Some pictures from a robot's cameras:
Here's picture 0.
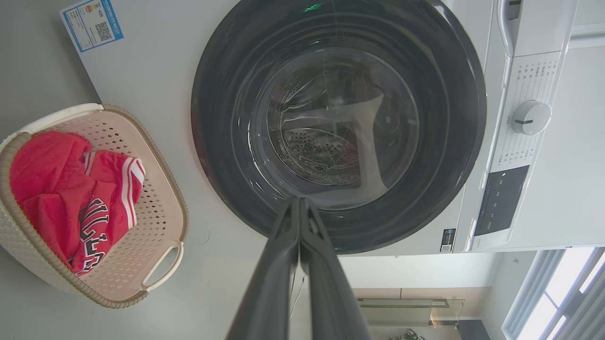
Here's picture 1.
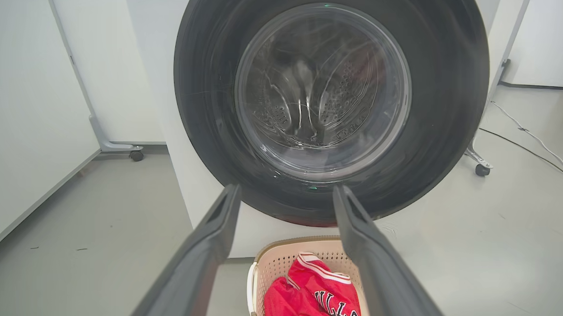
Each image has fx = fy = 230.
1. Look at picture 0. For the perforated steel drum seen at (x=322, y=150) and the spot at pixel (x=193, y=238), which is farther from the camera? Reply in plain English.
The farther one is the spot at pixel (x=193, y=238).
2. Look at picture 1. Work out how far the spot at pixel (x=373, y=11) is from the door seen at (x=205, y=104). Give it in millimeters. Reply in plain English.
My estimate is 296 mm.
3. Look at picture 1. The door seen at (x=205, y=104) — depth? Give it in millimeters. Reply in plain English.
Approximately 412 mm.
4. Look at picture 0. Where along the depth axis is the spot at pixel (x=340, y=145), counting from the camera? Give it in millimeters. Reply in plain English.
The camera is 442 mm from the spot at pixel (x=340, y=145).
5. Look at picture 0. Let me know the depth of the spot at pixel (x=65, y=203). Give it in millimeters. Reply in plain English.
Looks like 308 mm.
